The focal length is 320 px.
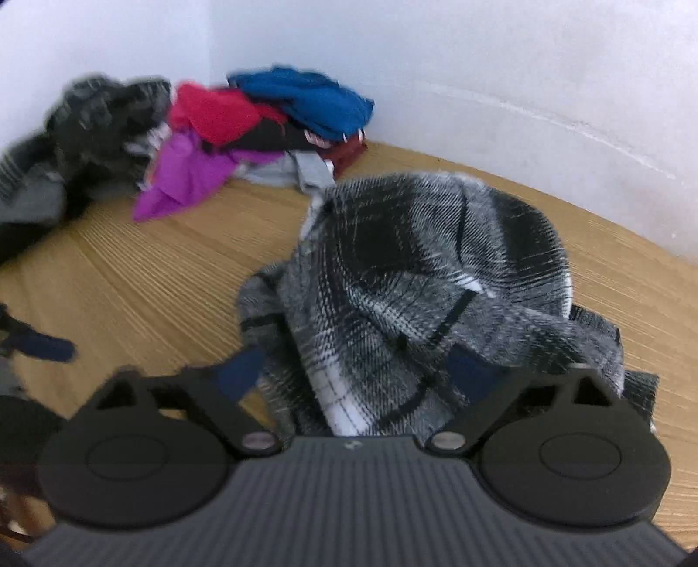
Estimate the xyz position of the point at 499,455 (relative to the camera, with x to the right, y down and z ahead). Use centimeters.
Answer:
(2.8, 3.0, 5.4)

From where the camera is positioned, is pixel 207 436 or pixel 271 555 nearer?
pixel 271 555

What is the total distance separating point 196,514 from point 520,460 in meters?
0.06

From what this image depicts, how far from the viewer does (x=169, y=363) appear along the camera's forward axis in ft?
0.92

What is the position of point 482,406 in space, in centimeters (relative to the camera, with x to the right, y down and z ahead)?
(3.1, 2.6, 7.3)

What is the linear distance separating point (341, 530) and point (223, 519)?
19 mm

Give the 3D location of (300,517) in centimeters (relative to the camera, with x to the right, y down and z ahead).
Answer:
(-0.9, 3.4, 4.2)

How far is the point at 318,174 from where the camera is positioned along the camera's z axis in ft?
1.62

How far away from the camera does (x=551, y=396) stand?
78 millimetres

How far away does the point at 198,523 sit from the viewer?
0.124 ft

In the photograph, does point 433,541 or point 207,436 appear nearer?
point 433,541

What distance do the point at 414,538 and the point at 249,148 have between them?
54.6cm

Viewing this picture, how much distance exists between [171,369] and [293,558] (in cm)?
29.9

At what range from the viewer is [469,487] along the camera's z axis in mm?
47

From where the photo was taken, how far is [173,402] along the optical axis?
8.1 centimetres

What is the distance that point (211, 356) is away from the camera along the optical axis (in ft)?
0.97

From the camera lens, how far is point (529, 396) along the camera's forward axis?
80mm

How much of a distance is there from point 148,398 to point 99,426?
1.9cm

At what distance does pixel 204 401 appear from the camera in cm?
7.4

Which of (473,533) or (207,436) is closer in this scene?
(473,533)

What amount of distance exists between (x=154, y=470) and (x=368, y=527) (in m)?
0.04
